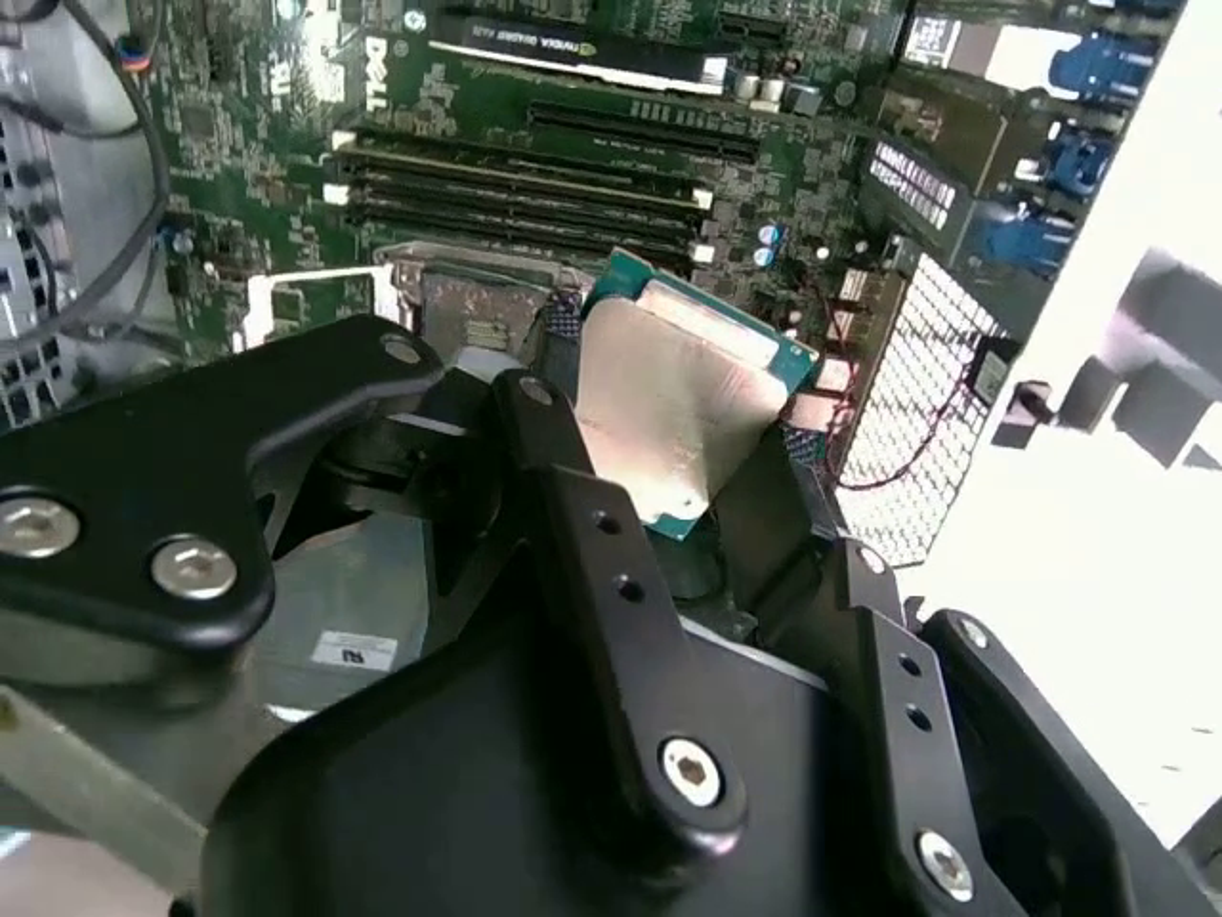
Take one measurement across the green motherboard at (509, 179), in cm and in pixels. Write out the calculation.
True size ≈ 28.1 cm
Edge pixels: (172, 179), (856, 179)
Size in the image = 856 − 172 = 684 px
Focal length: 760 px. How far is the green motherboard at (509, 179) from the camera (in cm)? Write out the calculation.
Depth = focal length × true size ÷ size in the image = 760 × 28.1 ÷ 684 = 31.2 cm
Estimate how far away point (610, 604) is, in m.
0.075
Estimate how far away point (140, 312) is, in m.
0.359
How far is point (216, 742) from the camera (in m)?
0.062
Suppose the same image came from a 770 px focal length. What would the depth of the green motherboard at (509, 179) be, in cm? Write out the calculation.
Depth = focal length × true size ÷ size in the image = 770 × 28.1 ÷ 684 = 31.6 cm
